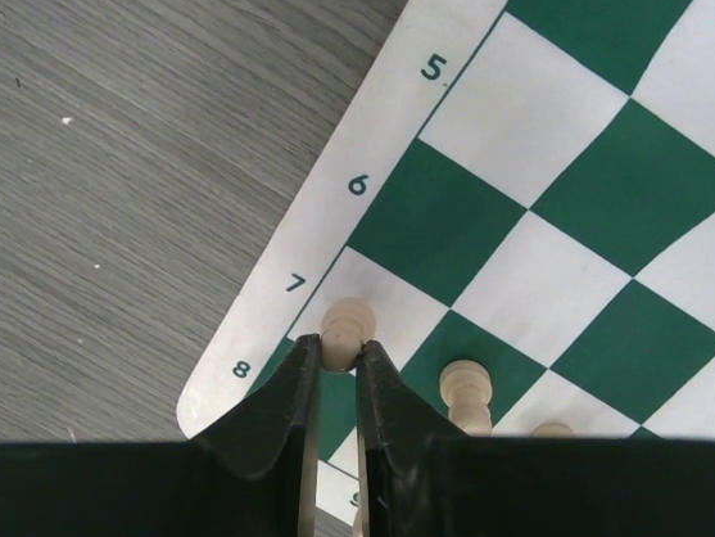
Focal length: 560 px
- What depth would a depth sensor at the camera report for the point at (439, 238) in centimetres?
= 16.0
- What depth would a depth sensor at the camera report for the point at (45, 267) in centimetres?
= 17.8
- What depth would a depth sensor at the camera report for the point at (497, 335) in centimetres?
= 17.0
